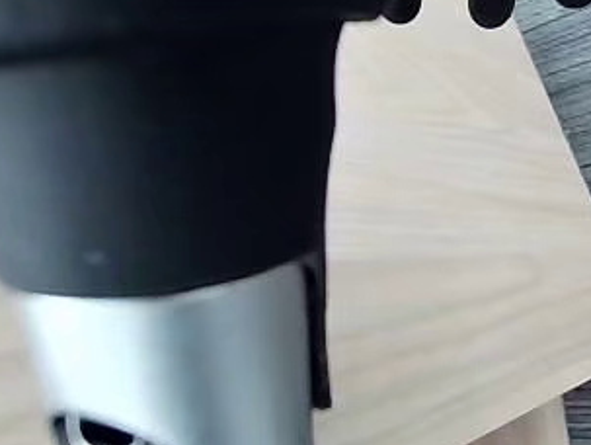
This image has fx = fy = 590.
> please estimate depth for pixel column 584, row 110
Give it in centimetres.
63.5 centimetres
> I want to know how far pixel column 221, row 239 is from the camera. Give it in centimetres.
5.6 centimetres
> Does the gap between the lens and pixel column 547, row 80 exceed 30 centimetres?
Yep
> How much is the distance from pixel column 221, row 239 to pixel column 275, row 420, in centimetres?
2.1 centimetres
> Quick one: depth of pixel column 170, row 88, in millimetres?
50 millimetres
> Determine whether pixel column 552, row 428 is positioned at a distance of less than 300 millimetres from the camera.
Nope
